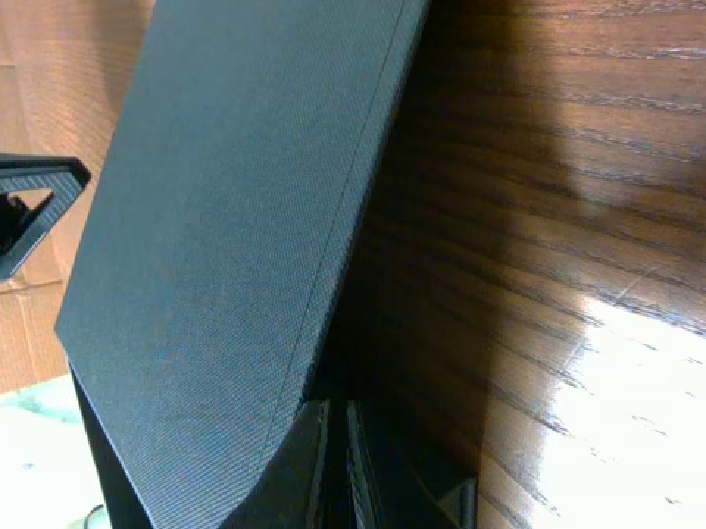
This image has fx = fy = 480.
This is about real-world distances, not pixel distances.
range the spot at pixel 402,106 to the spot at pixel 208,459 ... 11.1 centimeters
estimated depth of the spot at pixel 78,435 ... 91.9 centimeters
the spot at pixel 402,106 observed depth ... 13.2 centimeters
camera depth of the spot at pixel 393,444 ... 7.5 centimeters
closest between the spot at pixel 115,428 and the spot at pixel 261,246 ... the spot at pixel 261,246
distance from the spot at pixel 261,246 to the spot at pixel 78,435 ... 100.6 centimeters
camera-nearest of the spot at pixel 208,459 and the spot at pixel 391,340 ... the spot at pixel 208,459
